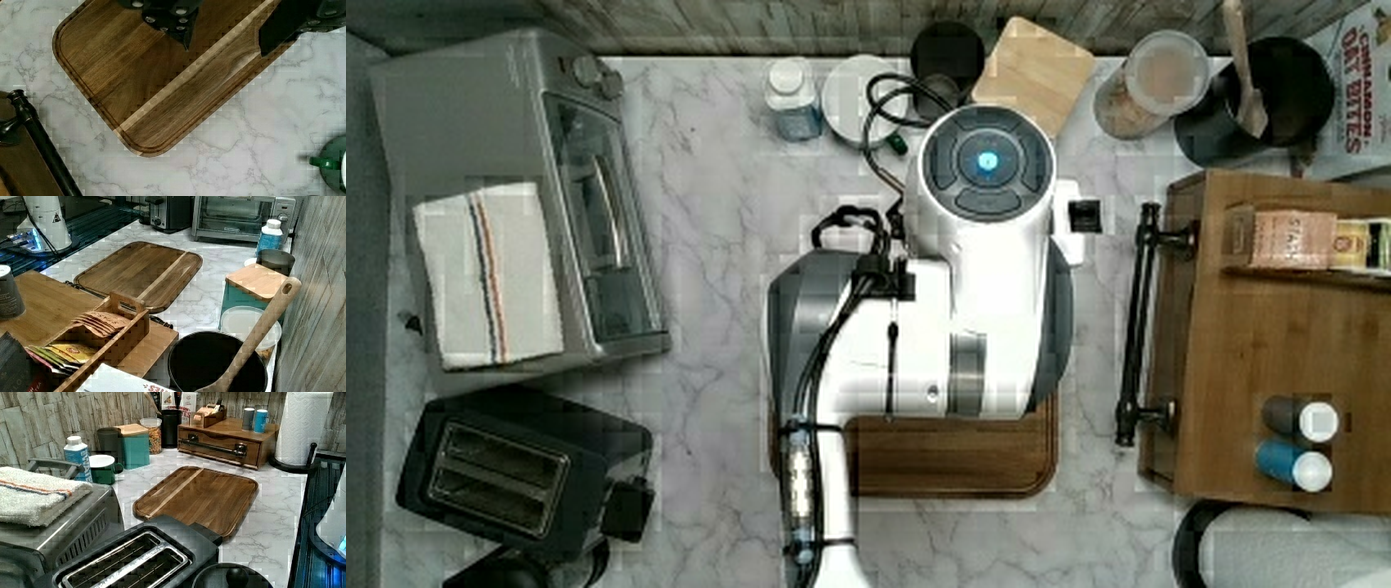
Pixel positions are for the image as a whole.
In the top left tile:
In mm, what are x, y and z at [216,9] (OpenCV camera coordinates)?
(69, -152, 447)

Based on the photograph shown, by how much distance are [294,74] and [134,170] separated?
0.326 m

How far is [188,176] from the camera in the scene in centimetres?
43.5

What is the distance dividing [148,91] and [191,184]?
0.581ft

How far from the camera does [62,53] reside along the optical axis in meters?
0.465

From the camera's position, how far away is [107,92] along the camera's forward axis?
44.8cm

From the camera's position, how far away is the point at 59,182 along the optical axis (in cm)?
37.2

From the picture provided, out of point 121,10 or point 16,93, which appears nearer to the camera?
point 16,93

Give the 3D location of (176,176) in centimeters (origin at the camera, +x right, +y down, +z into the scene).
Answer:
(0.0, 14.1, 43.7)

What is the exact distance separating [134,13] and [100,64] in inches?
4.41

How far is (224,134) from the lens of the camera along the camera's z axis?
17.22 inches

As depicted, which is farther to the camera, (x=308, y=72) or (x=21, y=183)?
(x=308, y=72)

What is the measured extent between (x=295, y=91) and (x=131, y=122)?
0.942ft

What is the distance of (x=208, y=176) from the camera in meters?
0.432

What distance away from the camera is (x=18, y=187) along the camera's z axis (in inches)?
13.86

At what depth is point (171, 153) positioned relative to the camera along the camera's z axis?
0.443 metres
